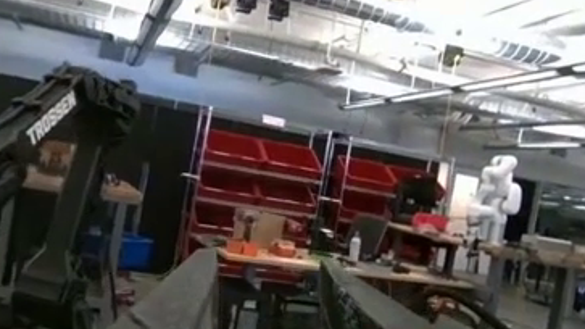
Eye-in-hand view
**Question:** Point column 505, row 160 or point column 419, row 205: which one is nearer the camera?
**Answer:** point column 505, row 160

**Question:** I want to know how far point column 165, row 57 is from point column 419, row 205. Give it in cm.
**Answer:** 265 cm

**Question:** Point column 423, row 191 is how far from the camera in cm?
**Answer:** 474 cm

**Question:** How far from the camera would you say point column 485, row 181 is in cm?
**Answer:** 358 cm

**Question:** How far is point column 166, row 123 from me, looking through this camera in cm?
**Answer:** 430 cm

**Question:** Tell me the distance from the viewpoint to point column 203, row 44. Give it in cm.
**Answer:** 476 cm

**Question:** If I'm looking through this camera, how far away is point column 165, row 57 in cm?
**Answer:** 479 cm

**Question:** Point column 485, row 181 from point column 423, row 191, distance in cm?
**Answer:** 117 cm

